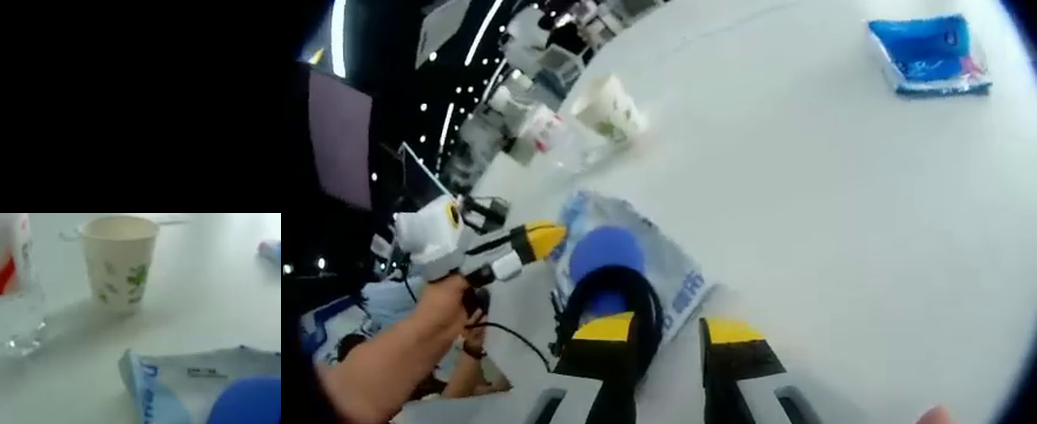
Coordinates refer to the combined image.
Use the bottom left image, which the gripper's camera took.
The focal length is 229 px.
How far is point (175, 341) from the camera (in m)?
0.20
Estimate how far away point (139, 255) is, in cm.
17.7
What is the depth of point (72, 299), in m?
0.23
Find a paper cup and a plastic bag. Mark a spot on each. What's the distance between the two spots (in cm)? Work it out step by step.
Paper cup: at (120, 260), depth ≈ 17.4 cm
Plastic bag: at (239, 389), depth ≈ 14.5 cm
Offset in the image plane ≈ 12.7 cm
Depth offset = 17.4 - 14.5 = 2.9 cm
Straight-line distance = √(offset in the image plane² + depth offset²) = √(12.7² + 2.9²) = 13.0 cm
